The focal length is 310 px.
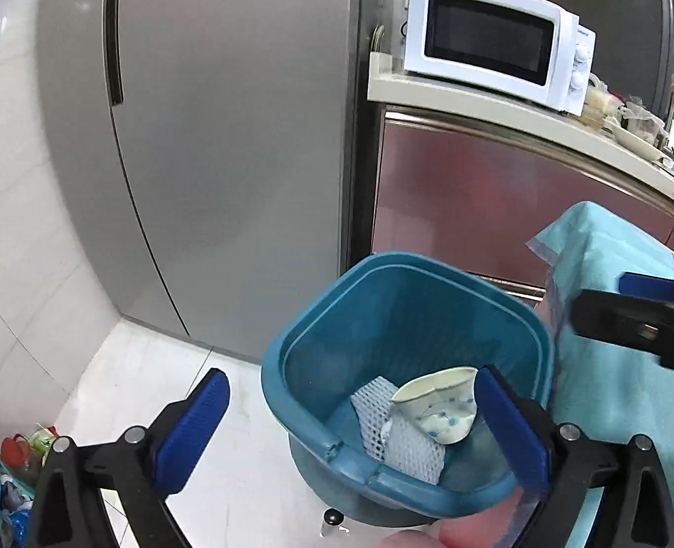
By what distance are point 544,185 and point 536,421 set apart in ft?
1.735

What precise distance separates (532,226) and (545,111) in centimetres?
24.8

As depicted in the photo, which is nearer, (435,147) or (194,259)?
(435,147)

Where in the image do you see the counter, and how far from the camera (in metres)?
(522, 117), 0.389 metres

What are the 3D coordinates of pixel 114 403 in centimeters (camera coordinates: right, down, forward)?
(-86.9, 48.6, 87.0)

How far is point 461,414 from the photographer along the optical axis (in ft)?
0.963

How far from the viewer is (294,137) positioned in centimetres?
50.1

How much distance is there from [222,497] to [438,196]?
0.974 meters

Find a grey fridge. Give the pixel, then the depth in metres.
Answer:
(229, 152), 0.536 metres

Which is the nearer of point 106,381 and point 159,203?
point 159,203

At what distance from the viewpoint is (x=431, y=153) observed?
481 mm

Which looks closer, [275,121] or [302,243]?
[275,121]

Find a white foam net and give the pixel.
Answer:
(398,439)

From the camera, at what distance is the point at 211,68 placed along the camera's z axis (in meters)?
0.422

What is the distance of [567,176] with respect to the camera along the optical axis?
0.414m

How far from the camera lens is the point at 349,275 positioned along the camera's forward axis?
28.7cm

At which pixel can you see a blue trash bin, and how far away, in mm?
(299, 355), 259 mm

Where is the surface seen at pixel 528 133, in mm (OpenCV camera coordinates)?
(322, -244, 407)

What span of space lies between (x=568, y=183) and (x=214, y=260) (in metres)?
0.804

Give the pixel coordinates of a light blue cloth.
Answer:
[616, 390]

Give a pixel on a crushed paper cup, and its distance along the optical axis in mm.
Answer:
[440,409], 304 mm

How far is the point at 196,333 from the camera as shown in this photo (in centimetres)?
98.8

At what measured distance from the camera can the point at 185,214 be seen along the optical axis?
658mm
